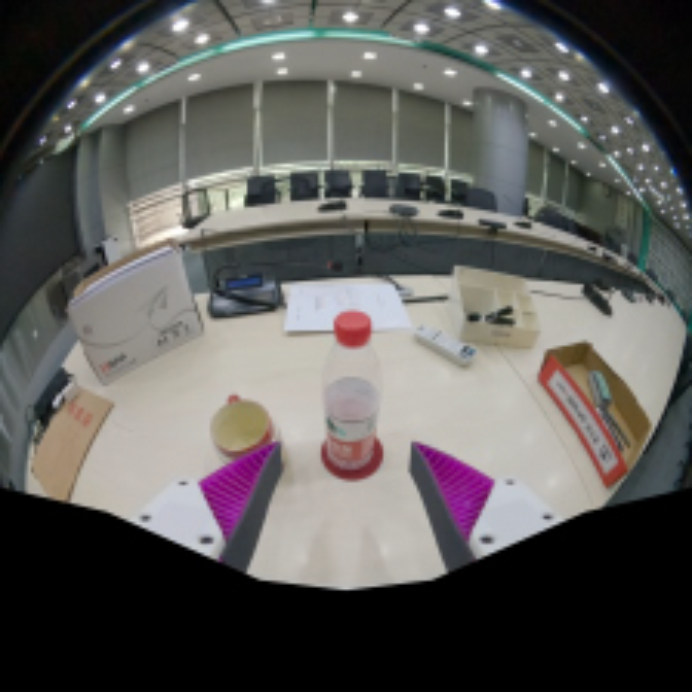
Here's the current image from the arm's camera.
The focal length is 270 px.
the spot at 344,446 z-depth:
0.9 feet
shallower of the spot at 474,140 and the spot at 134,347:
The spot at 134,347
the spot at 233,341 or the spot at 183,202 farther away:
The spot at 183,202
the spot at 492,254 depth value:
6.8 feet
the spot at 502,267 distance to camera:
7.2 feet
